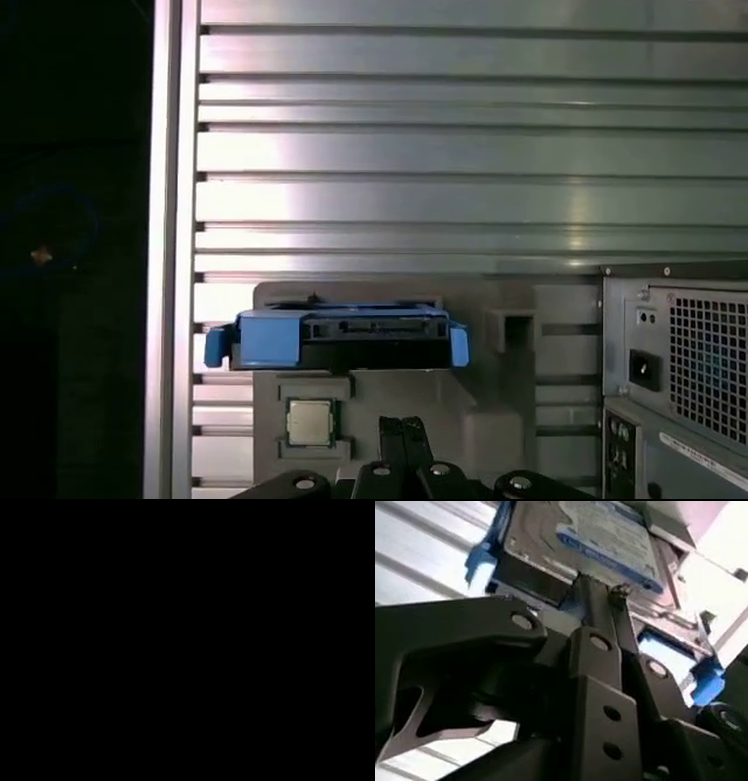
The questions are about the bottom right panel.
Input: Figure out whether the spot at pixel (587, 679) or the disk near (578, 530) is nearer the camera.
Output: the spot at pixel (587, 679)
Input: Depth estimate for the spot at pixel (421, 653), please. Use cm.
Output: about 9.1 centimeters
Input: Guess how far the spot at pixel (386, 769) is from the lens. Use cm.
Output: about 48.3 centimeters
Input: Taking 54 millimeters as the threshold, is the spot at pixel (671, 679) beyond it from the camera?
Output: yes
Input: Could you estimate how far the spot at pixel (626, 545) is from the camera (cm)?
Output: about 26.9 centimeters
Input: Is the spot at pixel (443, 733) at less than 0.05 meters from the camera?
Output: no
